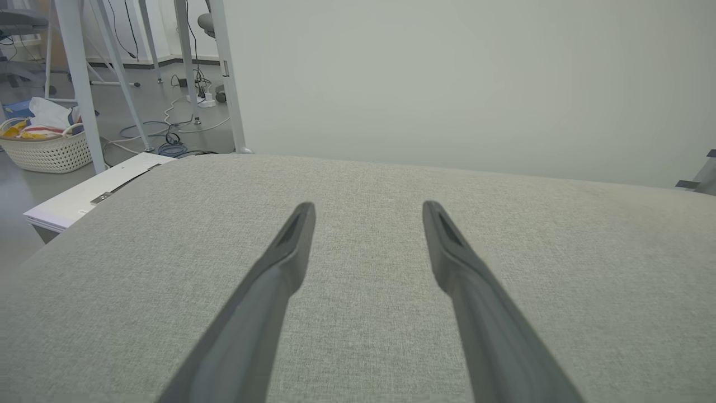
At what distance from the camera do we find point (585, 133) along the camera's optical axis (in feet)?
2.008

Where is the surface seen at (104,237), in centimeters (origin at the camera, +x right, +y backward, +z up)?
(-26.7, -27.8, -4.9)

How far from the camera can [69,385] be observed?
163 mm

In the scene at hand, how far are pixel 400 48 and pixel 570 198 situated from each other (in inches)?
16.15

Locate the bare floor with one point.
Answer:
(17, 195)

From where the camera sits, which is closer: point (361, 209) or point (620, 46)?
point (361, 209)

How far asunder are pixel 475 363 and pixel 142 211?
382 millimetres

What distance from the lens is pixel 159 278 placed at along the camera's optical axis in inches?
9.29

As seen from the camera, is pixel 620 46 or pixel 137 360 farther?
pixel 620 46

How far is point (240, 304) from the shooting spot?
0.064 metres

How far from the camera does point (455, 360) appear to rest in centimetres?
19.3

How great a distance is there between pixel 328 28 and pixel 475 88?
13.06 inches

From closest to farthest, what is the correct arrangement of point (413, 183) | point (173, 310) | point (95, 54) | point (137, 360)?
point (137, 360)
point (173, 310)
point (413, 183)
point (95, 54)

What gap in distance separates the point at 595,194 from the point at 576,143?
0.933ft

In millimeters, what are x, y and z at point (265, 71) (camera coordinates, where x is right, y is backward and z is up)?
(-206, -607, 271)

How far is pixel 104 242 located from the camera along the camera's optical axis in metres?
0.272

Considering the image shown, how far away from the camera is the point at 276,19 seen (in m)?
0.546

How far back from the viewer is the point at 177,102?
5.867ft
